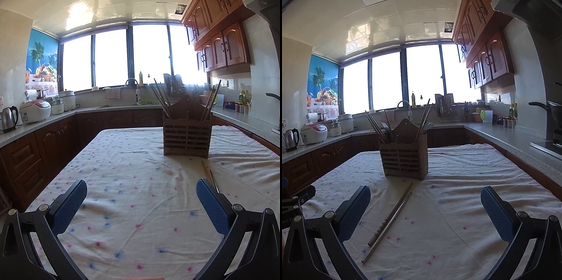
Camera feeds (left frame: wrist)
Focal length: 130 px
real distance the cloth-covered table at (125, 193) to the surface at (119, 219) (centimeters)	6.6
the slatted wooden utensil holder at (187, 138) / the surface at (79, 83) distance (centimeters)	227.8
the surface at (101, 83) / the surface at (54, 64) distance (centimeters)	99.1
